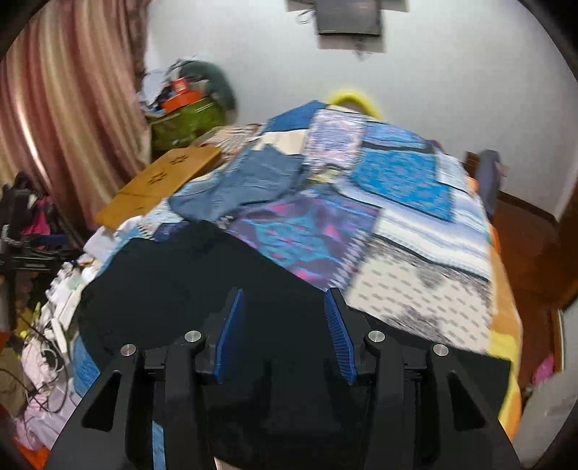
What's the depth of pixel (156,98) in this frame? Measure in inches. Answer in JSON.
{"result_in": 51.2}
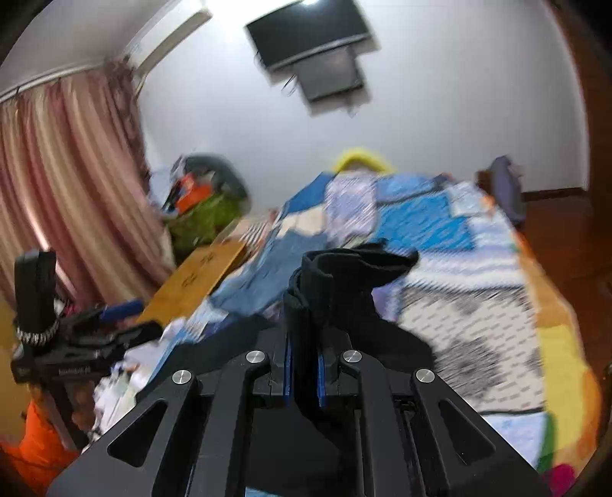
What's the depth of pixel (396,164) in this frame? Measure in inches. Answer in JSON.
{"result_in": 55.1}
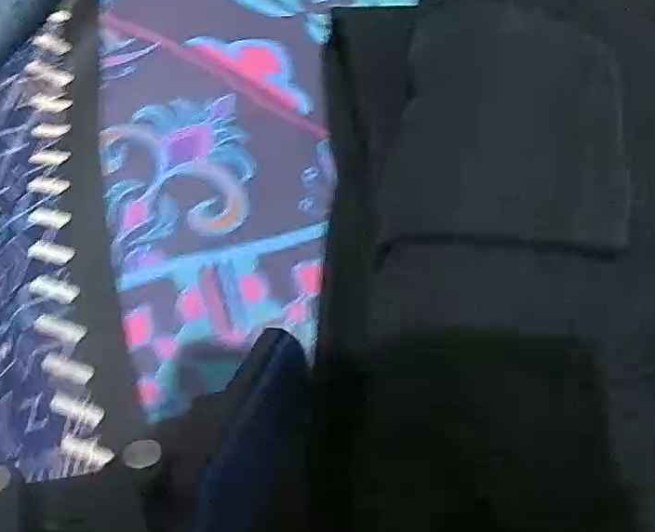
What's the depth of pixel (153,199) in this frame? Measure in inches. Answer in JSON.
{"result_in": 5.6}
